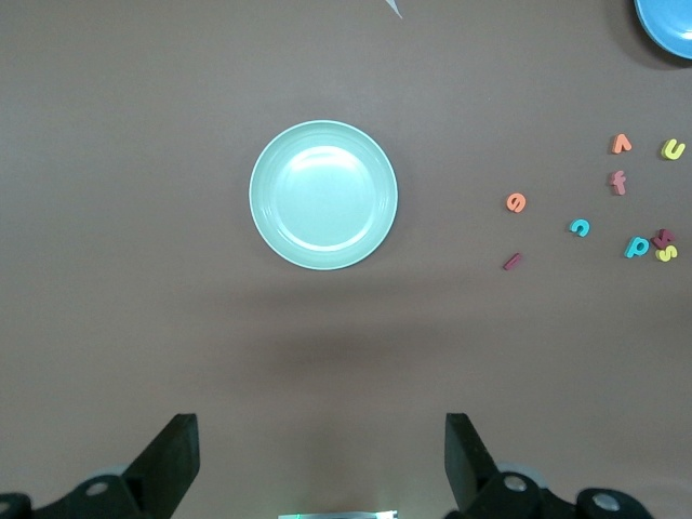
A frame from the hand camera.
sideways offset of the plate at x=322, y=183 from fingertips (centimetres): 3 to the left
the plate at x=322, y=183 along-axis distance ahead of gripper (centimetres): 42
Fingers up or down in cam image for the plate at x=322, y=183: up
